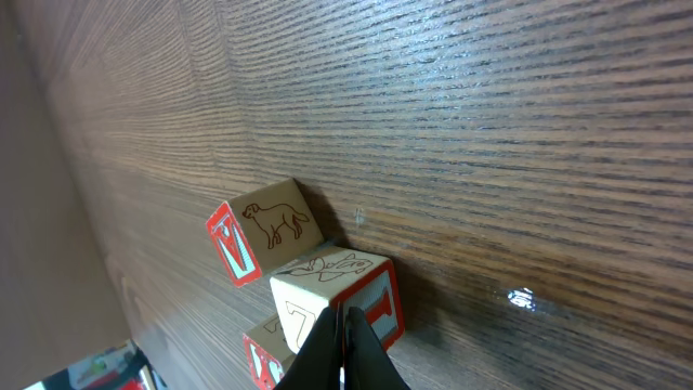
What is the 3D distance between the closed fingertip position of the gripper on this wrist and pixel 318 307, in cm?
0.8

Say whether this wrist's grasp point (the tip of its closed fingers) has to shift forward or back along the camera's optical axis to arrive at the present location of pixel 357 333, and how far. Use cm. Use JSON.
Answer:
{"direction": "back", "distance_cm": 1.9}

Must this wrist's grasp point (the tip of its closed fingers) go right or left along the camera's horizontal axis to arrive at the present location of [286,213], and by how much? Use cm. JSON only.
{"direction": "left", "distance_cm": 2.1}

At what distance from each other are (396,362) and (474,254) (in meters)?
0.062

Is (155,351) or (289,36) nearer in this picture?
(289,36)

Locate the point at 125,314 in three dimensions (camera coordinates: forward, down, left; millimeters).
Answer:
(707, 245, 443)

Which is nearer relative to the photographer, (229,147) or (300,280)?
(300,280)

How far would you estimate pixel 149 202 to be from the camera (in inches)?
12.05

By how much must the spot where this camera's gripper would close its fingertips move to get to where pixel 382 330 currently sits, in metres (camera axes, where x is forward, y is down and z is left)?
(0.015, 0.008, -0.013)

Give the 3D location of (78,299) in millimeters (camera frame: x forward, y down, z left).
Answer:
(644, 196, 491)

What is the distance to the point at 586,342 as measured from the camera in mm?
79

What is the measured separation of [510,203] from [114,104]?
323 mm

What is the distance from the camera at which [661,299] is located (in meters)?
0.067

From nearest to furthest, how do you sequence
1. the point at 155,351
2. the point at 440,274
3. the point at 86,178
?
the point at 440,274
the point at 86,178
the point at 155,351

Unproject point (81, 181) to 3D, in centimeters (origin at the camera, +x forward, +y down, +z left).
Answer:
(56.7, -2.0, 42.6)

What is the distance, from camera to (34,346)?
0.608 metres

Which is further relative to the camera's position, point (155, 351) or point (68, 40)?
point (155, 351)

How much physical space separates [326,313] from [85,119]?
44.2 centimetres

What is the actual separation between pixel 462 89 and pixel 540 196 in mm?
30

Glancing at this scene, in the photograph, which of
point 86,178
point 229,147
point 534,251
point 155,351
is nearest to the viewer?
point 534,251

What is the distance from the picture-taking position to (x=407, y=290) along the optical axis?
0.114 metres

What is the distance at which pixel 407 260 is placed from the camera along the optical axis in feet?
0.361

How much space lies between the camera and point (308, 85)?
4.62 inches

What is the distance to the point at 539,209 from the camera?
0.077 m

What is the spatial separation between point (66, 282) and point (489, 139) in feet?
2.574

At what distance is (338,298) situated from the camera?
97 mm

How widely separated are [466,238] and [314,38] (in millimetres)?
75
